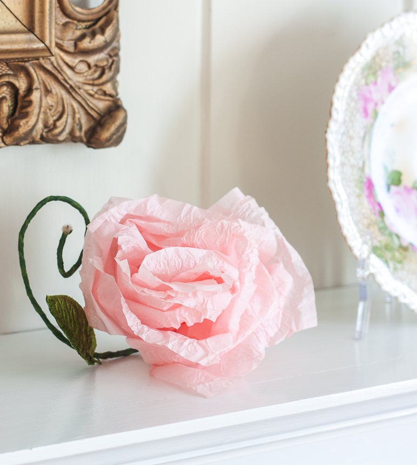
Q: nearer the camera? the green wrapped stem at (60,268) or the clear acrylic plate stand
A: The green wrapped stem
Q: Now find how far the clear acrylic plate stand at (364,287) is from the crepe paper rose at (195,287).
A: 16.4cm
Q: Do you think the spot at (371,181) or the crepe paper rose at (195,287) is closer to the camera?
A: The crepe paper rose at (195,287)
